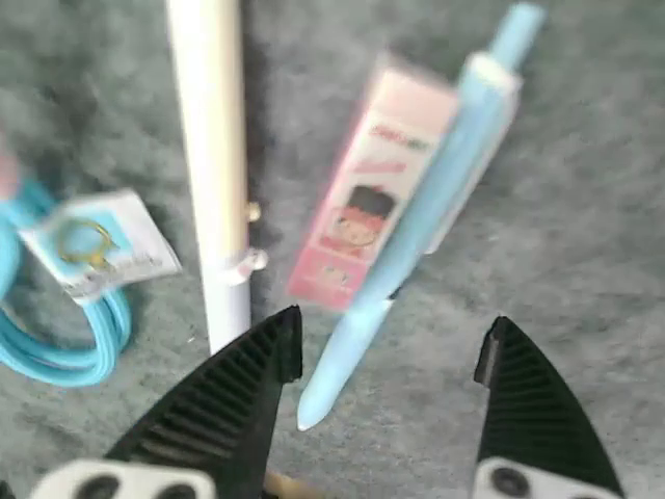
### What's the depth of point x=98, y=405 in this frame in cm? Tell me briefly.
That's 17.6 centimeters.

### I'm trying to tell which is farther from the camera, point x=140, y=299 or point x=636, y=203. Tell me briefly.
Point x=140, y=299 is the farther one.

### Estimate the distance from the camera to point x=436, y=40. In cm, please. Tell me briefly.
Estimated at 9.2 centimeters.

### distance from camera to point x=504, y=59 in cm? Tell me briefly.
Around 8.9 centimeters.

### Point x=168, y=461 — depth in cm? Tell me briefly.
Its depth is about 7.8 centimeters.

### So how far away from us is point x=462, y=397 in this picture in cm? Tell me briefly.
The camera is 16.0 centimeters from point x=462, y=397.

